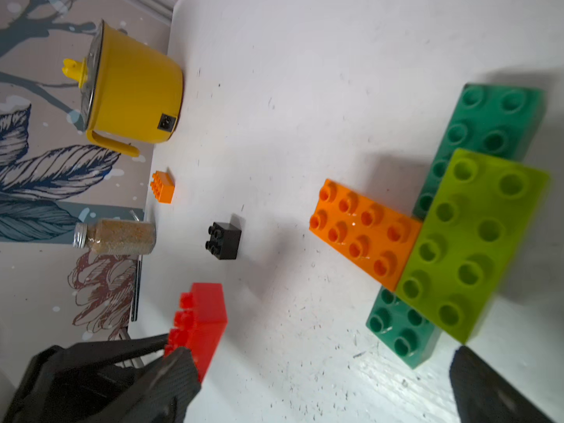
Moving the orange brick at (365, 232) and the black square brick at (223, 242) only sideways so that one eclipses the other as seen from the camera, which does the eclipsing, the black square brick at (223, 242) or the orange brick at (365, 232)? Answer: the orange brick
Which would a lidar pulse from the camera bounce back from sooner: the dark green brick at (490, 119) or the black square brick at (223, 242)? Answer: the dark green brick
Imagine looking back at the camera from the far side of the scene. Would the orange brick at (365, 232) be on your right or left compared to the lime brick at (473, 240)? Answer: right
If the dark green brick at (490, 119) slid a bit rightward in the camera's view, would the room between it and the gripper become larger or smaller? Answer: larger
If I poke the left side of the black square brick at (223, 242), as seen in the image, does it move closer to the lime brick at (473, 240)? Answer: yes
In a horizontally flipped copy of this photo, is the black square brick at (223, 242) to the right or left of the orange brick at (365, 232)? Answer: right
